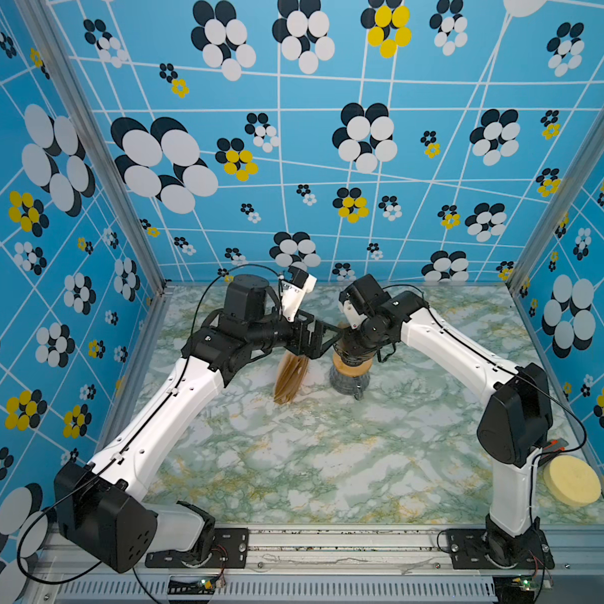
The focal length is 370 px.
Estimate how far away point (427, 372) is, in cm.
101.8
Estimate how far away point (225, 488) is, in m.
0.83
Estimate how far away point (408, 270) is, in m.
1.24
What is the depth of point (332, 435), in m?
0.91
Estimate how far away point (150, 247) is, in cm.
115.3
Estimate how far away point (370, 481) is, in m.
0.84
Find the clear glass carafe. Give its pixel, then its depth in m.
(356, 386), 0.901 m
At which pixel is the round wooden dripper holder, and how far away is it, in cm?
(352, 371), 90.4 cm
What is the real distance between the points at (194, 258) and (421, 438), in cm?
86.0
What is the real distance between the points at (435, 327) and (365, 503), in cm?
45.7
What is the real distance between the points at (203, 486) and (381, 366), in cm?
54.0
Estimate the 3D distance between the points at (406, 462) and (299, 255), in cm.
68.3
